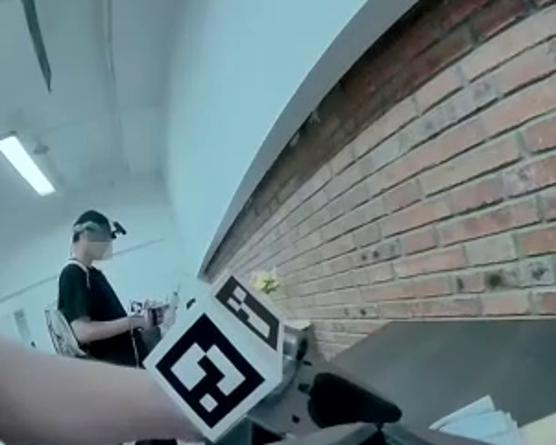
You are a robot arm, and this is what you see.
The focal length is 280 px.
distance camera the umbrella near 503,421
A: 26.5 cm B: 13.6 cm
B
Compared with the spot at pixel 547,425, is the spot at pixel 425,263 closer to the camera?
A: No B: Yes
A
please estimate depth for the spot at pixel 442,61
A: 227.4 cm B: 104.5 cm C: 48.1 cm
C
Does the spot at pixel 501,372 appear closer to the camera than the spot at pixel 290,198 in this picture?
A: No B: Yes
B
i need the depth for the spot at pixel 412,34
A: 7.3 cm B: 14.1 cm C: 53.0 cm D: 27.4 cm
C
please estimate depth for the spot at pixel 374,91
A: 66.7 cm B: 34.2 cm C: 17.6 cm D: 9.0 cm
A
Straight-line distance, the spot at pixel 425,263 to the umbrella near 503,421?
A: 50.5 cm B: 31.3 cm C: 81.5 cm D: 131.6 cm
A
